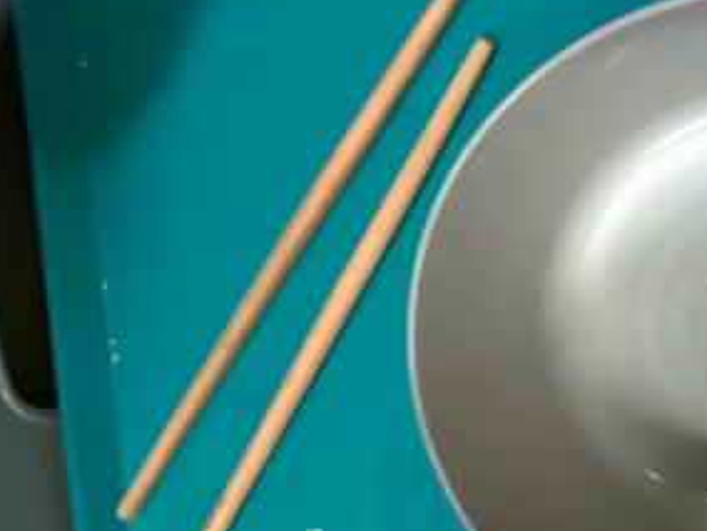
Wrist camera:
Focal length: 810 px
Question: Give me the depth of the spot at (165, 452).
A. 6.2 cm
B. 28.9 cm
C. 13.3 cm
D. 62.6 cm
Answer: B

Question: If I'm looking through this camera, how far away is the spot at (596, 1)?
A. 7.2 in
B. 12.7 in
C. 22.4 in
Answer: A

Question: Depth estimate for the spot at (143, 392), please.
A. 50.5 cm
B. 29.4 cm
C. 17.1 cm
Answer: B

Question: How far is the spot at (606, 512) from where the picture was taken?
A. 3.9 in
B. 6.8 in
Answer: B

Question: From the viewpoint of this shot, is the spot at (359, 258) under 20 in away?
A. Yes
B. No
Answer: A

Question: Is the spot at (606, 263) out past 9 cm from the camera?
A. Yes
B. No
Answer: A

